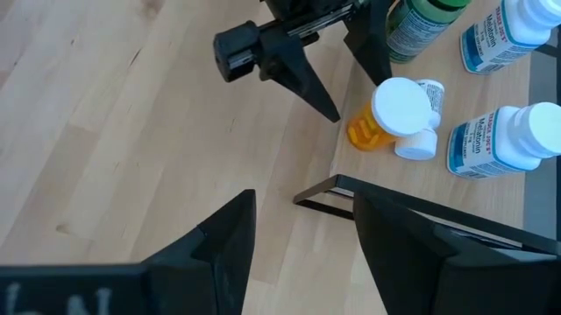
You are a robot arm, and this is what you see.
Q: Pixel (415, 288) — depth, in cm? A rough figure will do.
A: 6 cm
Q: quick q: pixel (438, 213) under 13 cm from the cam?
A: nope
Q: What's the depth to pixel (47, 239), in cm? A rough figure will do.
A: 34 cm
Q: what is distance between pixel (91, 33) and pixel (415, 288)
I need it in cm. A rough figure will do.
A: 50 cm
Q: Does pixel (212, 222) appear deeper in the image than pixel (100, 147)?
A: nope
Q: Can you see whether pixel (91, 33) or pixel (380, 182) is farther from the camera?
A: pixel (91, 33)
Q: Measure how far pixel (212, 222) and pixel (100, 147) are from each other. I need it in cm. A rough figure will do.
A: 37 cm
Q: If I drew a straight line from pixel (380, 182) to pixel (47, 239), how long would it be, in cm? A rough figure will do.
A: 39 cm
